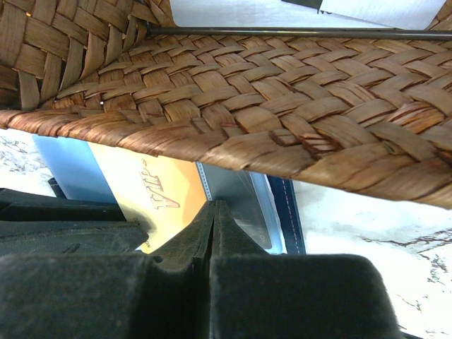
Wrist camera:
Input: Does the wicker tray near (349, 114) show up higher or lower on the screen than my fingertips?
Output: Higher
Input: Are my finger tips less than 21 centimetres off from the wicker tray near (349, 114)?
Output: Yes
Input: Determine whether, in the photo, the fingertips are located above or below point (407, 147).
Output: Below
